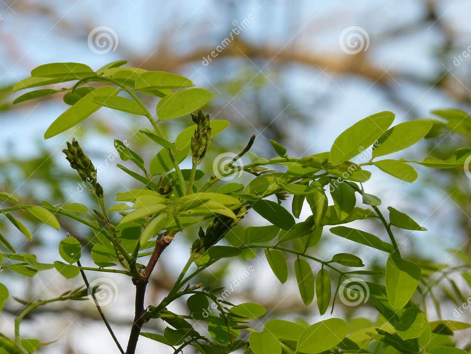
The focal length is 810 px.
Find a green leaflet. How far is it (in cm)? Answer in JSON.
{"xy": [79, 111], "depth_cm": 28.7}
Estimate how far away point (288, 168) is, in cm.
28.7
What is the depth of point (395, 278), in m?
0.292
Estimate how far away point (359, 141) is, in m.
0.290
